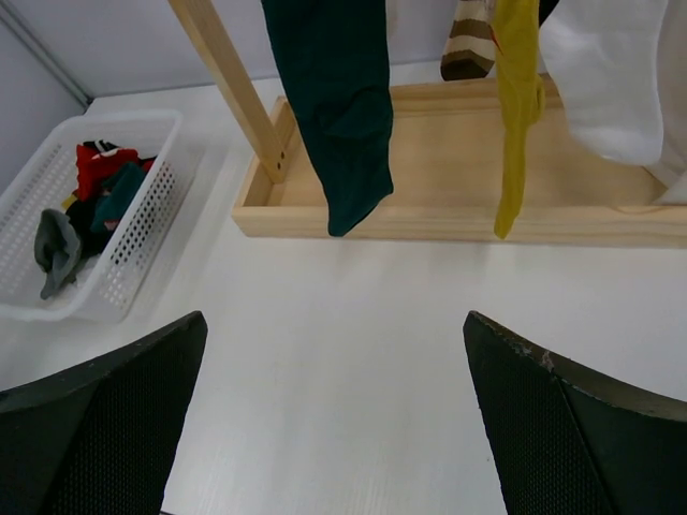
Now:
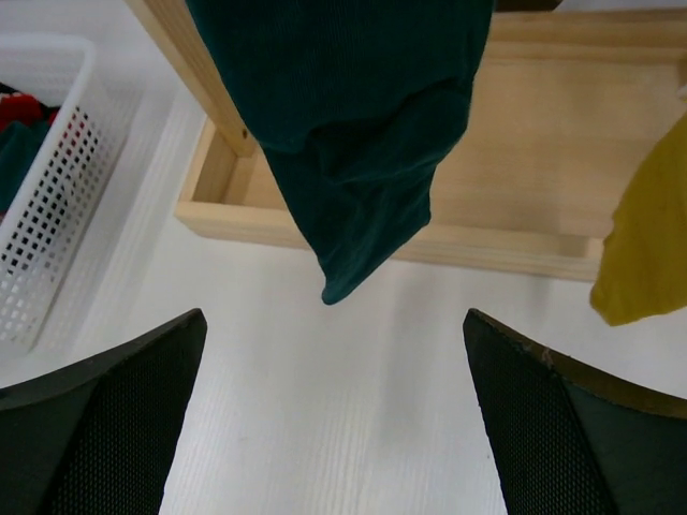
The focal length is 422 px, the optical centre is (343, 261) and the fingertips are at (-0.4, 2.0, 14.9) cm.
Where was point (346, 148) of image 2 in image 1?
[331, 119]
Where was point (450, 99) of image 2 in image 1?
[375, 96]
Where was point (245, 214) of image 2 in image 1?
[281, 210]
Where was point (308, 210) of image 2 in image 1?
[317, 152]
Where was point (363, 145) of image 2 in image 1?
[338, 117]
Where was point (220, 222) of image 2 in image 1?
[263, 217]
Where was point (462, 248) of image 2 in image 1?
[423, 221]
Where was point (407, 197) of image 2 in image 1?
[373, 167]
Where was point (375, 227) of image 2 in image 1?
[356, 182]
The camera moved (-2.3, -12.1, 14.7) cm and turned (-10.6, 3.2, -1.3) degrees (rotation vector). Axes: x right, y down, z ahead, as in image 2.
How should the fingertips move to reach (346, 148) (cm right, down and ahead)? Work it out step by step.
Same point in image 1: (331, 119)
Lens distortion: small
Without the rotation = (331, 119) rotated by (10.6, -3.2, 1.3) degrees = (310, 24)
Parallax in y = 24 - 148 = -124 px
Pixels from centre = 24 - 261 = -237 px
Depth = (focal length * move down - pixels from centre * move ahead) / parallax = (422 * (-12.1) - (-237) * 14.7) / (-124) = (-5106.2 - (-3483.9)) / (-124) = -1622.3 / (-124) = 13.1 cm
Right of the camera = (x - centre x) * depth / focal length = (346 - 343) * 13.1 / 422 = 0.1 cm
Down from the camera = (y - centre y) * depth / focal length = (148 - 261) * 13.1 / 422 = -3.5 cm
From the fingertips = (right, down, depth) - fingertips = (0.1, -3.5, 13.1) - (-0.4, 2.0, 14.9) = (0.5, -5.5, -1.8) cm
Between the fingers? no
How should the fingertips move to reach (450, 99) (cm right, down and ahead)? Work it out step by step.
Same point in image 1: (375, 96)
Lens distortion: small
Without the rotation = (375, 96) rotated by (10.6, -3.2, 1.3) degrees = (358, -1)
Parallax in y = -1 - 99 = -100 px
Pixels from centre = -1 - 261 = -262 px
Depth = (focal length * move down - pixels from centre * move ahead) / parallax = (422 * (-12.1) - (-262) * 14.7) / (-100) = (-5106.2 - (-3851.4)) / (-100) = -1254.8 / (-100) = 12.5 cm
Right of the camera = (x - centre x) * depth / focal length = (450 - 343) * 12.5 / 422 = 3.2 cm
Down from the camera = (y - centre y) * depth / focal length = (99 - 261) * 12.5 / 422 = -4.8 cm
From the fingertips = (right, down, depth) - fingertips = (3.2, -4.8, 12.5) - (-0.4, 2.0, 14.9) = (3.6, -6.8, -2.4) cm
Between the fingers? no
